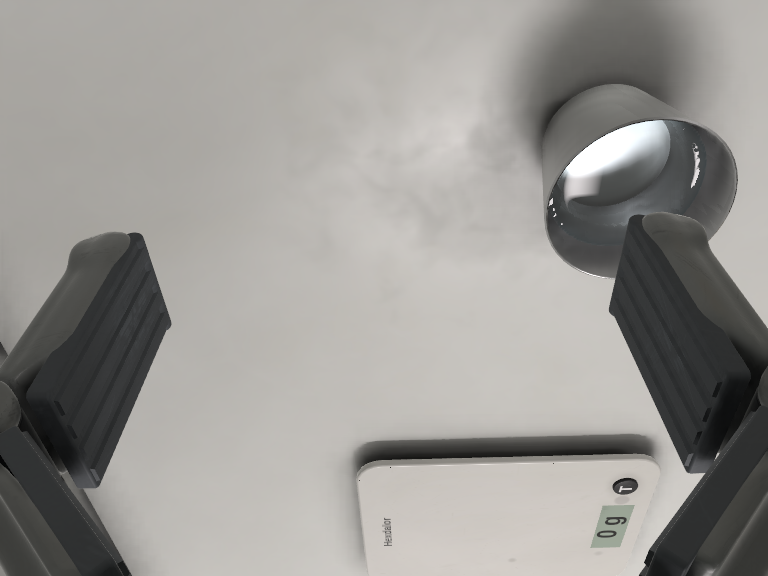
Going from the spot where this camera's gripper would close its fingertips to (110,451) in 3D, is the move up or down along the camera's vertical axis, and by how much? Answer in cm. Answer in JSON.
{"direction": "down", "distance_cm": 3.3}

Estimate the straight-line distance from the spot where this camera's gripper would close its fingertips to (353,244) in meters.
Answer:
0.227

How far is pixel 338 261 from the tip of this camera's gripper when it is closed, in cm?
23.4

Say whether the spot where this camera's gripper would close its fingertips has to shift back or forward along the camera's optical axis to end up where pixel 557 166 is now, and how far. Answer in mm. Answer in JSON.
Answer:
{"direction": "forward", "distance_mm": 135}

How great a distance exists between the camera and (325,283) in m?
0.379

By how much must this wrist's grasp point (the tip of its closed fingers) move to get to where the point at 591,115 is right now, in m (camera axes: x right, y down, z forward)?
(0.088, -0.070, 0.140)

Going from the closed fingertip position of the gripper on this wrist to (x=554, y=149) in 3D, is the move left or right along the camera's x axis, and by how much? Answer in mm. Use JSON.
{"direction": "right", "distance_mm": 75}

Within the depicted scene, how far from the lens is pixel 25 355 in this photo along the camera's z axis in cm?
10.2

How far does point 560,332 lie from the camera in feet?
1.321

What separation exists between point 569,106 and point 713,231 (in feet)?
0.281

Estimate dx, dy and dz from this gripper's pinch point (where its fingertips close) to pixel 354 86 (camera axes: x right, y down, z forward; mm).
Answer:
(-14, -91, 169)

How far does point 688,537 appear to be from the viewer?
0.242 ft

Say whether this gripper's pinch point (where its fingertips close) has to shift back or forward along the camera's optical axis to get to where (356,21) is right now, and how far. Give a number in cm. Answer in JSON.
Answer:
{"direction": "forward", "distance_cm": 15.0}

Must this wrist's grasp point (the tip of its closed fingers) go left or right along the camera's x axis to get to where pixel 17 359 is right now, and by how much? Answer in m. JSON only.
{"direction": "left", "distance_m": 0.058}

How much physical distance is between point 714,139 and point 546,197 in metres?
0.069

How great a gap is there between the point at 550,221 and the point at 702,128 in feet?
0.235

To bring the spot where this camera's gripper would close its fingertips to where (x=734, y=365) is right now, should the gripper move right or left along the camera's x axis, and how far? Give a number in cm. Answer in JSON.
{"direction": "right", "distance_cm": 5.1}

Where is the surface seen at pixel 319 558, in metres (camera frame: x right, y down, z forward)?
(-0.057, 0.239, 0.571)

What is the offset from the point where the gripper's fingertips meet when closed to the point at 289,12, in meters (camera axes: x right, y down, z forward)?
(-0.042, -0.117, 0.148)

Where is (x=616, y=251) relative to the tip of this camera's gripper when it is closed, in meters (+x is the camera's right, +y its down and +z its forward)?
(0.111, -0.014, 0.174)
